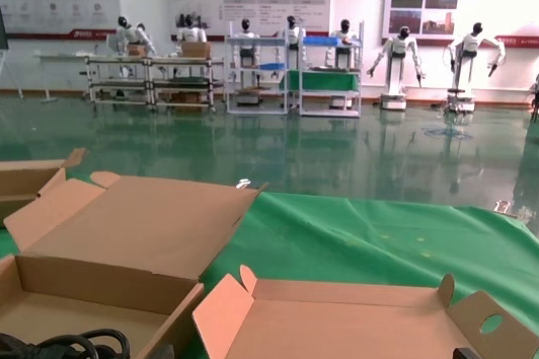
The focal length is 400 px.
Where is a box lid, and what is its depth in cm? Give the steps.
Location: (164, 227)
Endpoints: (20, 209), (231, 235)
Span in pixels = sqrt((231 - 20)^2 + (235 - 209)^2) = 213 px
Physical span ≈ 28.4 cm
Distance = focal length * physical span / span in pixels = 400 * 28.4 / 213 = 53.3 cm
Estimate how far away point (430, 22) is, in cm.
568.2
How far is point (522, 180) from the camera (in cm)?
347.1
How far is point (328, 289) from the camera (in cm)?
51.6
